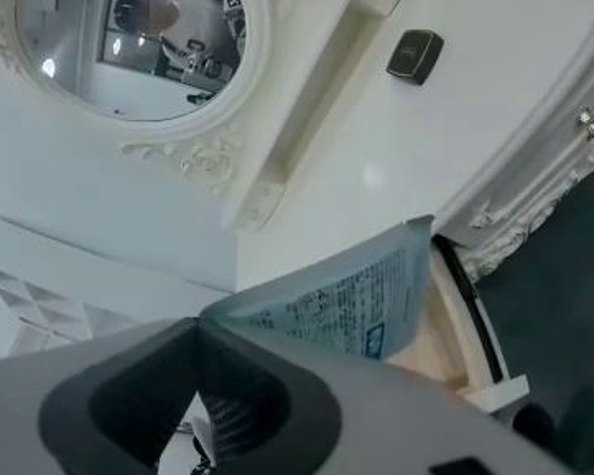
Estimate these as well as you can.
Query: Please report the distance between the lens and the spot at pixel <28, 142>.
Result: 17.5 in.
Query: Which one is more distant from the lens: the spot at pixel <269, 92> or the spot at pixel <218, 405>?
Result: The spot at pixel <269, 92>.
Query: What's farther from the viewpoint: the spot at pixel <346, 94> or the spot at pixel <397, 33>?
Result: The spot at pixel <346, 94>.
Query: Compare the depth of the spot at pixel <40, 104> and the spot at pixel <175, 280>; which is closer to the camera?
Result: The spot at pixel <40, 104>.
